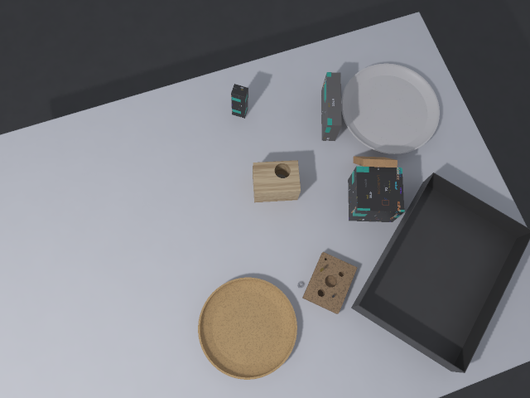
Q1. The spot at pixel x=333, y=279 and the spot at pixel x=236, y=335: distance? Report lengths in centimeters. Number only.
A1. 25

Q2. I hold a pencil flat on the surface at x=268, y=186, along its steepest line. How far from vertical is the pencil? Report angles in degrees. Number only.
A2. 90

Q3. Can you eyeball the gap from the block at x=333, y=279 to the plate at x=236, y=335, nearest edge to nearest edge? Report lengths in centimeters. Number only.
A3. 3

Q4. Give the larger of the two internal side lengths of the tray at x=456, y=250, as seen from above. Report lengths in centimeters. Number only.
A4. 36

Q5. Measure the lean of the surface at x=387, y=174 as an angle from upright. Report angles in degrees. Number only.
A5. 90

